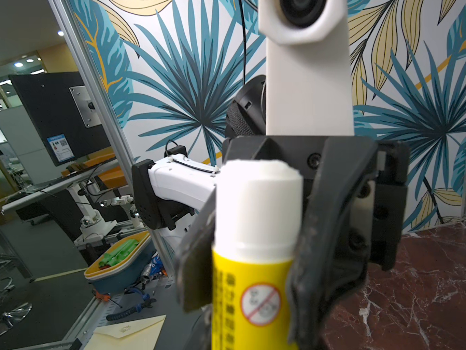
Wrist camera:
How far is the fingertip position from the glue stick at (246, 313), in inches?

2 in

